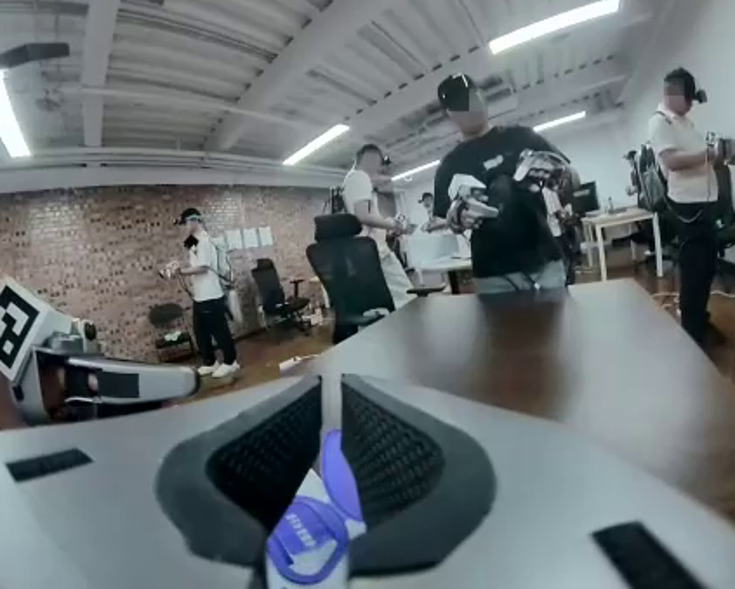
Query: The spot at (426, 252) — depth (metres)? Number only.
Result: 2.35
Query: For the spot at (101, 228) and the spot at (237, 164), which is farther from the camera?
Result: spot at (237, 164)
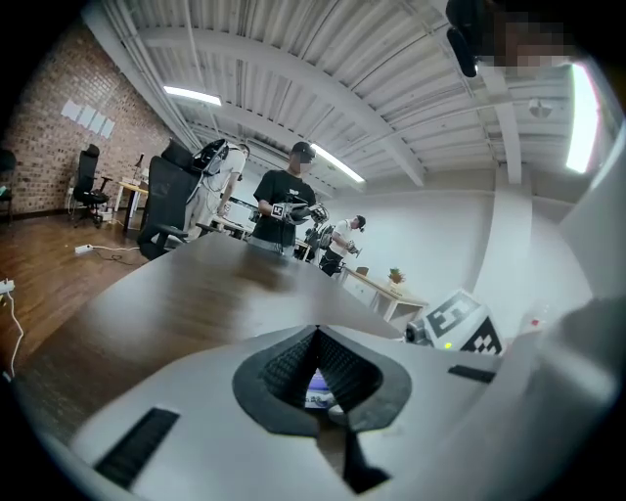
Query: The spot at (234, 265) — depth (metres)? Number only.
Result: 0.49
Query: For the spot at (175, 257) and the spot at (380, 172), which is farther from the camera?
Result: spot at (380, 172)
